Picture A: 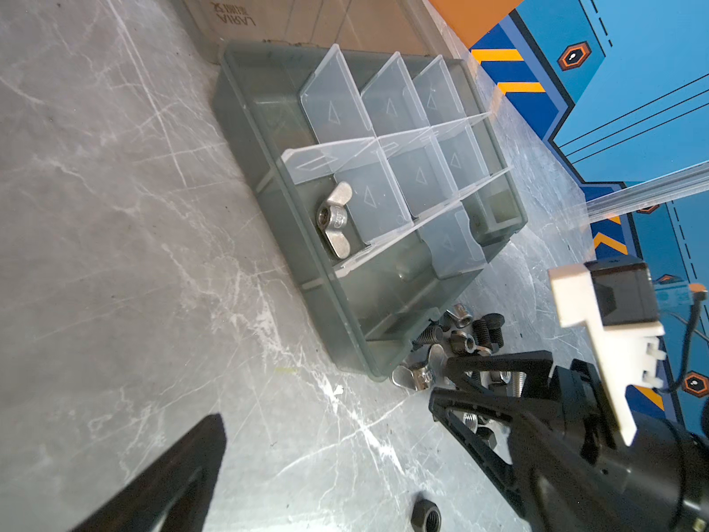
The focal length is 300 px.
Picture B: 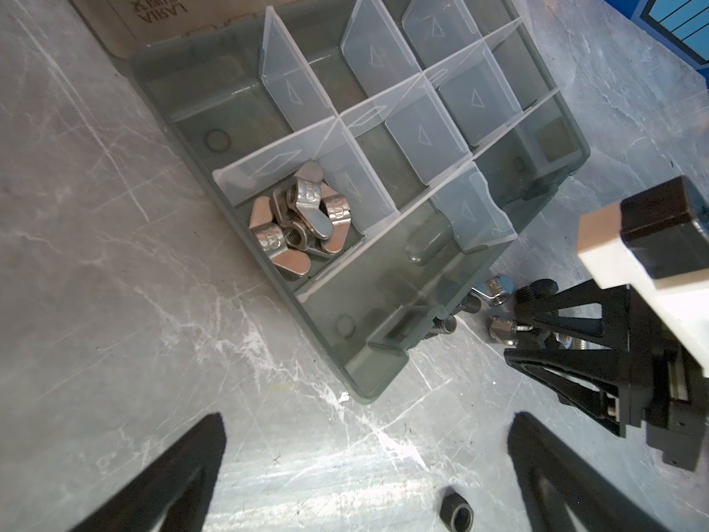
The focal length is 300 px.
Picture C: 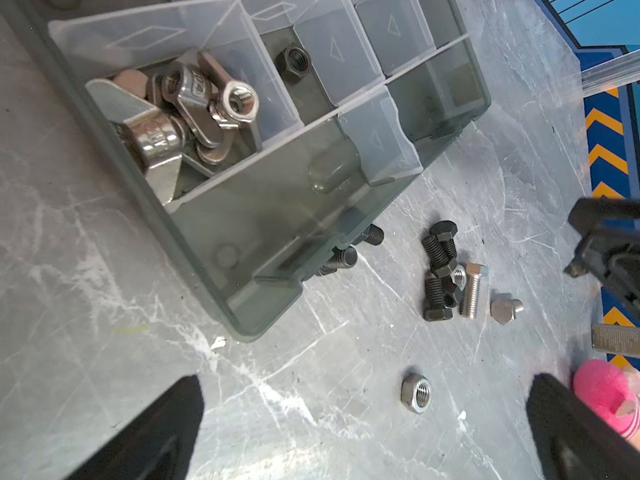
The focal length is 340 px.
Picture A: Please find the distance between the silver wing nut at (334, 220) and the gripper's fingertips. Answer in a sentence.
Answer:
From the end effector fingertips to the silver wing nut at (334, 220) it is 143 millimeters.
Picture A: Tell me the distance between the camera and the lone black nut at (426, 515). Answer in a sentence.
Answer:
The lone black nut at (426, 515) is at a depth of 221 millimeters.
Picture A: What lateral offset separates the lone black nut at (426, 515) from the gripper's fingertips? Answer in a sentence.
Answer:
The sideways correction needed to align the end effector with the lone black nut at (426, 515) is 45 millimeters right.
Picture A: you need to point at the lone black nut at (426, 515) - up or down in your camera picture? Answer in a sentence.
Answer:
Pointing the TCP at the lone black nut at (426, 515) means moving it in the image down.
